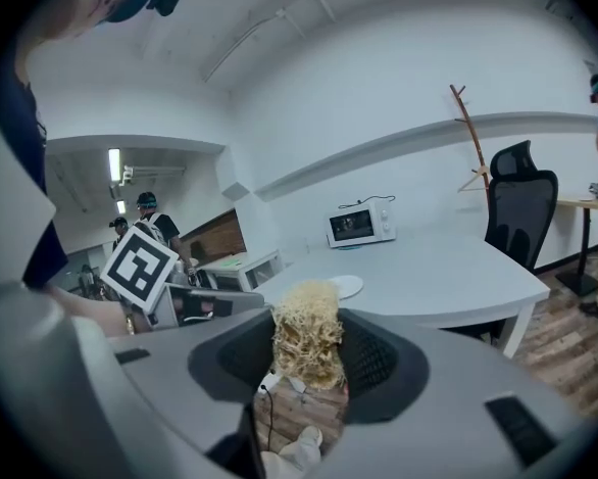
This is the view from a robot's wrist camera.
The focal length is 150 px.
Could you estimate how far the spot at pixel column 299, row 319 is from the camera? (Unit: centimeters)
9.9 cm
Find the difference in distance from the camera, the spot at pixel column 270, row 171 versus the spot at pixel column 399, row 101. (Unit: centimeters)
78.7 cm
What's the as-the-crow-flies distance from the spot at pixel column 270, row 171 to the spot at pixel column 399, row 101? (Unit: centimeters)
136.1 cm
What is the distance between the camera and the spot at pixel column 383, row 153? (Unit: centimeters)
108.7 cm
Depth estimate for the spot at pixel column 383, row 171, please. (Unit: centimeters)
112.9 cm
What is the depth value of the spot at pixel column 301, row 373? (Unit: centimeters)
9.1 cm
